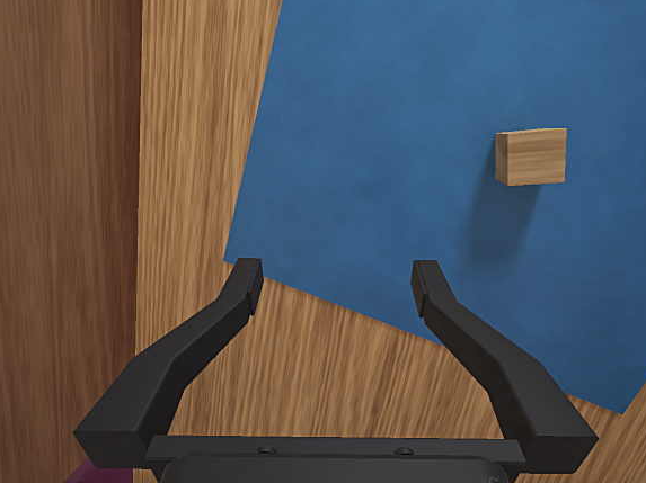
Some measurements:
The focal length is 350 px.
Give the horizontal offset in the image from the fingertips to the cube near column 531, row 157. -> 12.7 centimeters to the right
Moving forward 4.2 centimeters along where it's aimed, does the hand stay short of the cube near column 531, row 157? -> yes
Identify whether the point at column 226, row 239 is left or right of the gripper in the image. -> left
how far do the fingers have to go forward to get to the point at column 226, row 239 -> around 14.4 centimeters
